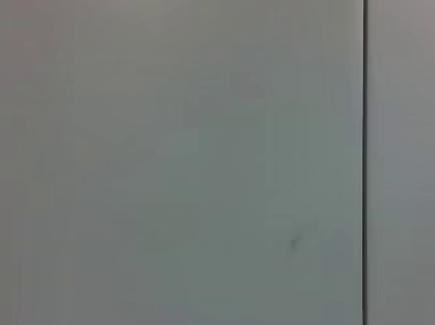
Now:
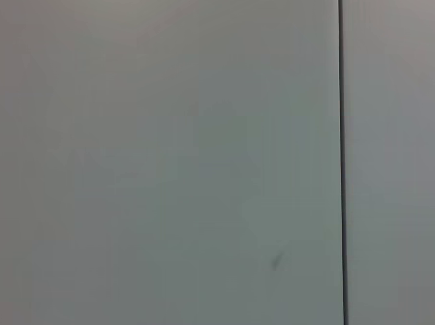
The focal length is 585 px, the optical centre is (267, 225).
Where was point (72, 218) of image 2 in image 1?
[86, 190]
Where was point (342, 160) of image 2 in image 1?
[365, 138]
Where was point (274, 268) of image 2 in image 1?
[292, 247]
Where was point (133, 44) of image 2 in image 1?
[151, 14]
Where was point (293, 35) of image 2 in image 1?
[316, 7]
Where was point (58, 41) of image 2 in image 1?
[75, 9]
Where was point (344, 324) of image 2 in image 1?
[363, 306]
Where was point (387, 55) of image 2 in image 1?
[413, 30]
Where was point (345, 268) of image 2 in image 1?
[365, 249]
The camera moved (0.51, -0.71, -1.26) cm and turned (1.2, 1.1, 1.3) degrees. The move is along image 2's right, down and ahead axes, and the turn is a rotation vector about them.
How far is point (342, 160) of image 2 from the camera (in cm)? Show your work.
In image 1: (365, 138)
Lens distortion: small
Corrected for the turn = (365, 138) rotated by (-1.2, -1.1, -1.3) degrees = (351, 149)
Shift in y = 149 - 160 = -11 px
Pixels from centre = 149 - 225 = -76 px
Depth = (focal length * move down - pixels from centre * move ahead) / shift = (585 * (-0.71) - (-76) * (-1.26)) / (-11) = (-415.35 - 95.76) / (-11) = -511.11 / (-11) = 46.5 cm
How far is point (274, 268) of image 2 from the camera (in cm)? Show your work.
In image 1: (292, 247)
Lens distortion: small
Corrected for the turn = (292, 247) rotated by (-1.2, -1.1, -1.3) degrees = (281, 259)
Shift in y = 259 - 268 = -9 px, too small to triangulate
Depth by eye ≈ 42.9 cm
